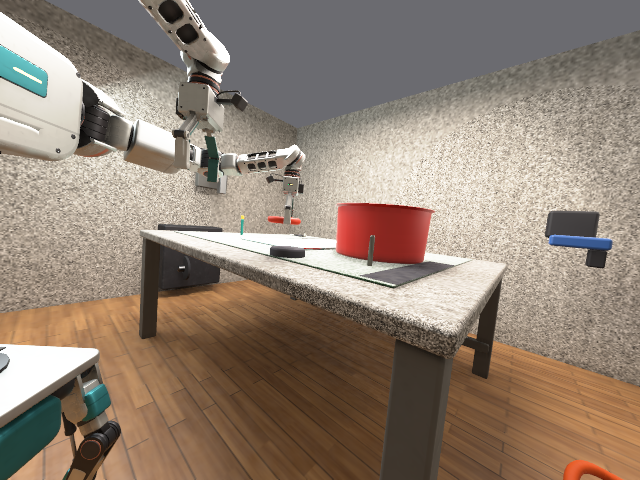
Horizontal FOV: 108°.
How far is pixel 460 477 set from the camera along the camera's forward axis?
3.011 ft

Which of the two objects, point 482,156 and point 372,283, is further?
point 482,156

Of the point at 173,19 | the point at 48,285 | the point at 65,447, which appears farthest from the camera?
the point at 48,285

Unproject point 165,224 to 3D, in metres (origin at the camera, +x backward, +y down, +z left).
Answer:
(-2.523, -0.166, 1.658)

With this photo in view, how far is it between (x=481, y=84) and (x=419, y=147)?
2.425 ft

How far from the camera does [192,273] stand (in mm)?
2651

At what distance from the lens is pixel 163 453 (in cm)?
90.7

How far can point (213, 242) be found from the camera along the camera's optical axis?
129.6 centimetres

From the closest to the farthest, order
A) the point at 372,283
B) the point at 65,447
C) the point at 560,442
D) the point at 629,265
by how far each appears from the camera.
1. the point at 372,283
2. the point at 65,447
3. the point at 560,442
4. the point at 629,265

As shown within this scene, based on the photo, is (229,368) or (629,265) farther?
(629,265)

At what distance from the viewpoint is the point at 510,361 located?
72.33 inches

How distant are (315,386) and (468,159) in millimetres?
2433

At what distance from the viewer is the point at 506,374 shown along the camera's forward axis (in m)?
1.654

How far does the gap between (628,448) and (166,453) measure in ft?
6.844

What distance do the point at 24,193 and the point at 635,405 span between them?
4.560 m

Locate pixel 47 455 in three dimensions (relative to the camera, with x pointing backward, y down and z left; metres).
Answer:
(-0.863, 0.791, 1.000)

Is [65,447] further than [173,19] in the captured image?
Yes

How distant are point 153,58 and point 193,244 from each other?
252.4cm

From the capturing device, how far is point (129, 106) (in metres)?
2.315

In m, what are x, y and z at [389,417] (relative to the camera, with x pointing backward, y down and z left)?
(-0.461, 0.348, -0.136)

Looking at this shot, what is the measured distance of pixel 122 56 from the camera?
88.07 inches

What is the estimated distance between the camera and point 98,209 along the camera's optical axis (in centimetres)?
223.1

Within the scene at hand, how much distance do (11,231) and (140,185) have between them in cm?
96.2
